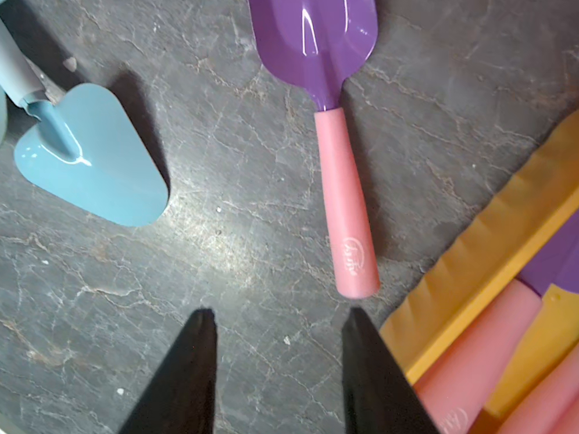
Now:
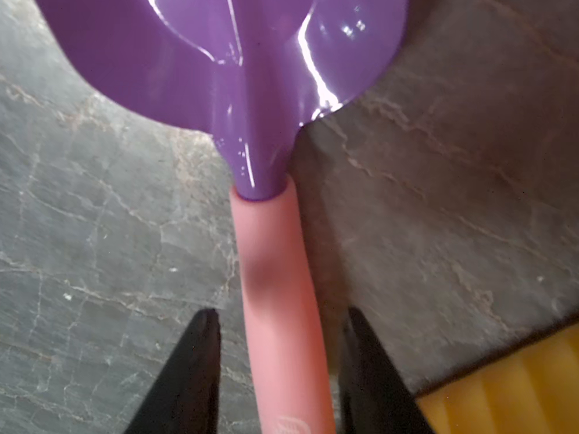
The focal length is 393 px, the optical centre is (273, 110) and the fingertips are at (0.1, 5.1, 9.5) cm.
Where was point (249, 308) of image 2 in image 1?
[324, 175]
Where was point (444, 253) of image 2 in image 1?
[420, 153]
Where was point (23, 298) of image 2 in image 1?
[192, 214]
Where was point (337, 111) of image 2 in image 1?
[357, 73]
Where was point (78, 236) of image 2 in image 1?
[232, 163]
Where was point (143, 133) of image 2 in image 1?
[273, 96]
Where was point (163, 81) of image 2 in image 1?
[287, 64]
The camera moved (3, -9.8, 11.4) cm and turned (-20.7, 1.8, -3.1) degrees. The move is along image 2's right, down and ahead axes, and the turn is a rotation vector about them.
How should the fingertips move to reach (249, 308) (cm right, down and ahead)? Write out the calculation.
In image 1: (324, 175)
Lens distortion: small
Corrected for the turn = (324, 175) rotated by (20.7, -1.8, 3.1) degrees = (312, 34)
Disparity in y = 34 - 308 = -274 px
Pixels from centre = 34 - 110 = -76 px
Depth = (focal length * move down - pixels from centre * move ahead) / disparity = (393 * (-9.8) - (-76) * 11.4) / (-274) = (-3851.4 - (-866.4)) / (-274) = -2985 / (-274) = 10.9 cm
Right of the camera: about -0.7 cm
Down from the camera: about 5.1 cm
Offset = (right, down, depth) - fingertips = (-0.7, 5.1, 10.9) - (0.1, 5.1, 9.5) = (-0.8, 0.0, 1.4) cm
Is that point where the fingertips would close? maybe
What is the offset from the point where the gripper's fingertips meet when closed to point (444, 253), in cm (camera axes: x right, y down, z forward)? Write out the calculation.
In image 1: (420, 153)
Lens distortion: small
Corrected for the turn = (420, 153) rotated by (20.7, -1.8, 3.1) degrees = (410, 17)
Disparity in y = 17 - 253 = -236 px
Pixels from centre = 17 - 110 = -93 px
Depth = (focal length * move down - pixels from centre * move ahead) / disparity = (393 * (-9.8) - (-93) * 11.4) / (-236) = (-3851.4 - (-1060.2)) / (-236) = -2791.2 / (-236) = 11.8 cm
Right of the camera: about 5.1 cm
Down from the camera: about 4.0 cm
Offset = (right, down, depth) - fingertips = (5.1, 4.0, 11.8) - (0.1, 5.1, 9.5) = (5.0, -1.1, 2.3) cm
Is that point where the fingertips would close? no
